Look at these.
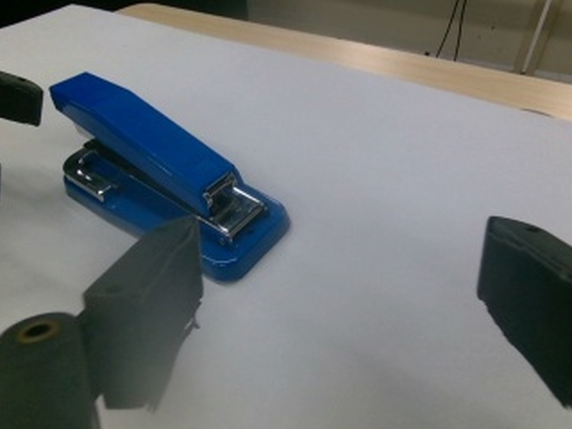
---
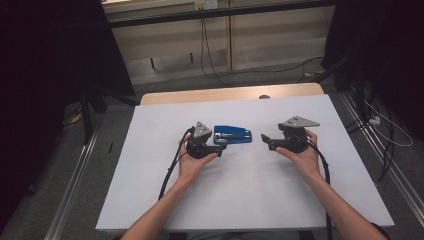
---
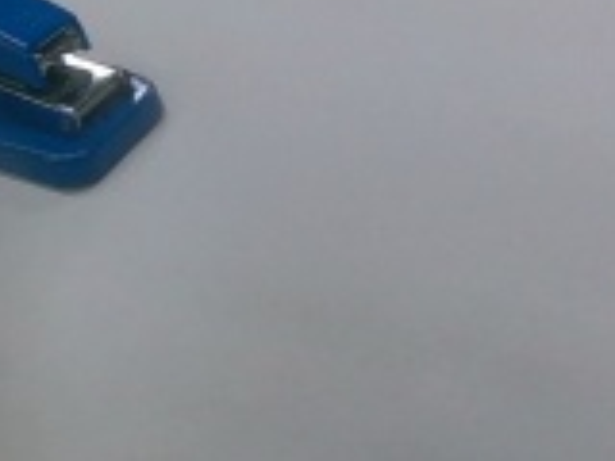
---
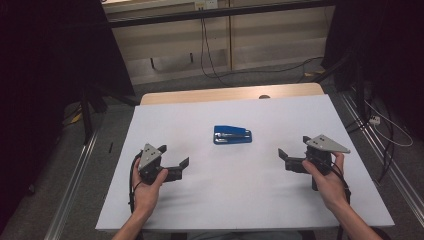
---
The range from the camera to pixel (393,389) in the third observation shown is 7.5 inches.
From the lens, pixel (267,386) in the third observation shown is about 7.5 inches away.
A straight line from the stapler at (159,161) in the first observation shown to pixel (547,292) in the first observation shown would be 5.9 inches long.
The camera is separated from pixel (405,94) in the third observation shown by 10.7 inches.
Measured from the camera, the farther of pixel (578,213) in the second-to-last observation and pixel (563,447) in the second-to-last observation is pixel (578,213) in the second-to-last observation.
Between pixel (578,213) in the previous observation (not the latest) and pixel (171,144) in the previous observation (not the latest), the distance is 4.7 inches.
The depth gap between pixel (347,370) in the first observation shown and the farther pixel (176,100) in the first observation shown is 6.3 inches.
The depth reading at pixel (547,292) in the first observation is 2.8 inches.
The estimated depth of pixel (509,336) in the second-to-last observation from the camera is 7.9 inches.
